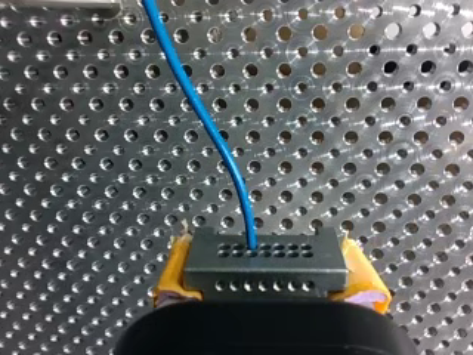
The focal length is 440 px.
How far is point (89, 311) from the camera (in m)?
0.348
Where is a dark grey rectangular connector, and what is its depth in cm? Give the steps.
Location: (294, 266)
Edges: (186, 264), (345, 264)
Apparent size = 345 − 186 = 159 px
Real size ≈ 4.0 cm
Depth = focal length × real size ÷ apparent size = 440 × 4.0 ÷ 159 = 11.1 cm
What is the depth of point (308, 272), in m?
0.111
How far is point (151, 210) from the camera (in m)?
0.308
